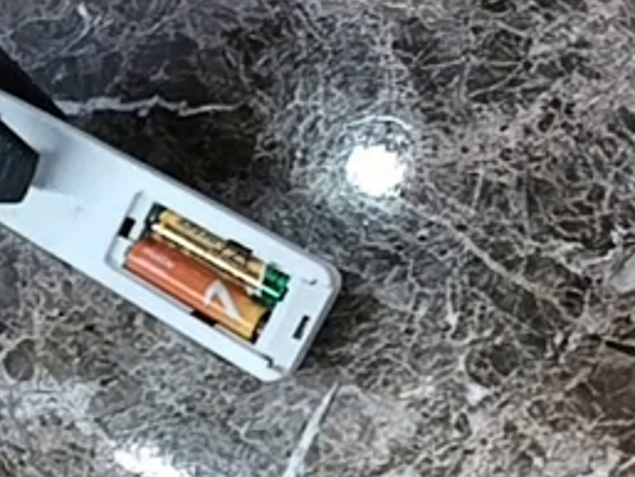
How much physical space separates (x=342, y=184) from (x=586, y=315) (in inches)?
3.18

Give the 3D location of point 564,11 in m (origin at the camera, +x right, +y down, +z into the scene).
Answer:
(0.070, -0.062, 0.225)

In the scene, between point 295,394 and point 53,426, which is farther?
point 53,426

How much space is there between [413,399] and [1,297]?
168 millimetres

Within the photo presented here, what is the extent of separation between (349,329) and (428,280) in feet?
0.087

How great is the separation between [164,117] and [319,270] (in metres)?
0.092

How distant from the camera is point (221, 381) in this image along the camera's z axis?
0.253 m

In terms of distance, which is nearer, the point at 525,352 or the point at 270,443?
the point at 525,352

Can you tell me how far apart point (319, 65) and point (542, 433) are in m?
0.127

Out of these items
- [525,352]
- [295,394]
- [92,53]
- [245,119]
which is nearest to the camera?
[525,352]

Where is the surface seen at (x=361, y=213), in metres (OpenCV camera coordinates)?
(0.013, -0.007, 0.243)

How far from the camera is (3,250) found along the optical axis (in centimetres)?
30.8

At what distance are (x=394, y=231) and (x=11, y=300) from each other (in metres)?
0.152

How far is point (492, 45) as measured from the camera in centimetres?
23.3

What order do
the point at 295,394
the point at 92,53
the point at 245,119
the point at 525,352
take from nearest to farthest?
the point at 525,352 → the point at 295,394 → the point at 245,119 → the point at 92,53

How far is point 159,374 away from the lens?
0.867ft

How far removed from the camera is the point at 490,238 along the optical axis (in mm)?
224

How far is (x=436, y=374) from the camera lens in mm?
223

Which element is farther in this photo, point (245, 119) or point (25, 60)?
point (25, 60)

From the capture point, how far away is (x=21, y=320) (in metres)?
0.297

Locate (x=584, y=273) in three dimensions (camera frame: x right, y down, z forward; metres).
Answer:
(0.069, 0.008, 0.210)

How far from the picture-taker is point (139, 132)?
287 millimetres

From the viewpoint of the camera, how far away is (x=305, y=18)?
26.4cm
